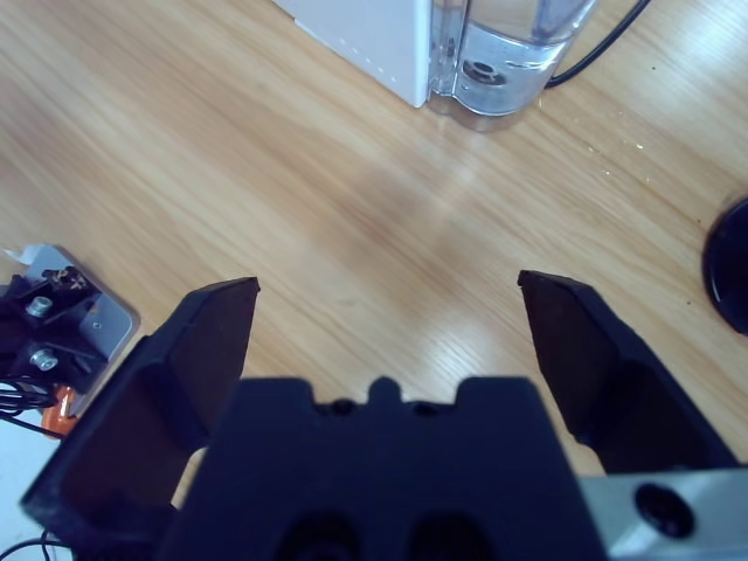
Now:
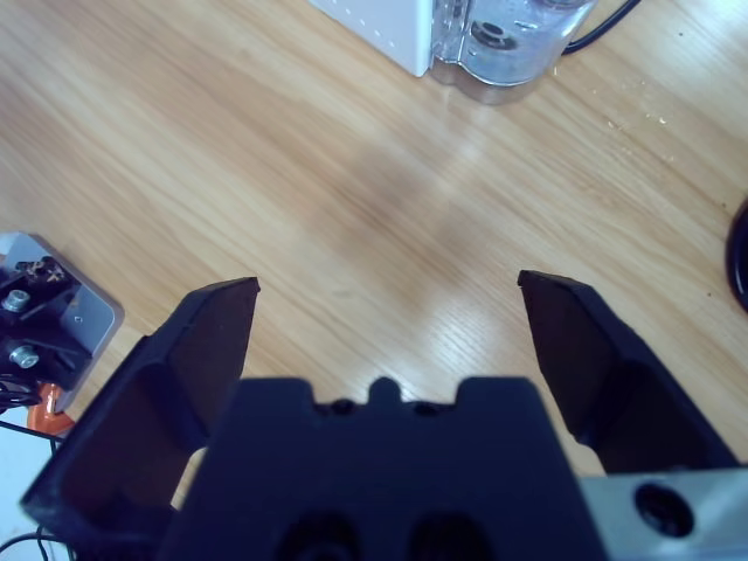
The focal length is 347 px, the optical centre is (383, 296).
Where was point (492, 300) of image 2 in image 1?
[486, 309]
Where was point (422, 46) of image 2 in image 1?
[420, 81]
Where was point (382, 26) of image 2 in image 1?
[385, 64]
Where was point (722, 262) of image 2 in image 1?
[699, 273]
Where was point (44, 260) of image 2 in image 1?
[68, 269]
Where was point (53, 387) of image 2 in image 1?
[68, 390]
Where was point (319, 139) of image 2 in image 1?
[327, 162]
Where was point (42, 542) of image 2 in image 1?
[46, 547]
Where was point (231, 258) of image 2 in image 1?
[243, 269]
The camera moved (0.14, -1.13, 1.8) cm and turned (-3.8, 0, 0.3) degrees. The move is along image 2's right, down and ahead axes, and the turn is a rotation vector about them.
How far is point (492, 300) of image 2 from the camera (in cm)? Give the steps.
In image 1: (486, 309)
Lens distortion: small
Corrected for the turn = (486, 309) rotated by (3.8, 0, -0.3) degrees = (486, 285)
Disparity in y = 285 - 300 = -15 px
Pixels from centre = 285 - 296 = -11 px
Depth = (focal length * move down - pixels from centre * move ahead) / disparity = (347 * (-1.13) - (-11) * 1.8) / (-15) = (-392.11 - (-19.8)) / (-15) = -372.31 / (-15) = 24.8 cm
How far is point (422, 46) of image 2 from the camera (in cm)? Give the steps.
In image 1: (420, 81)
Lens distortion: small
Corrected for the turn = (420, 81) rotated by (3.8, 0, -0.3) degrees = (420, 48)
Disparity in x = 420 - 422 = -2 px, too small to triangulate
Estimated depth ~ 20.4 cm
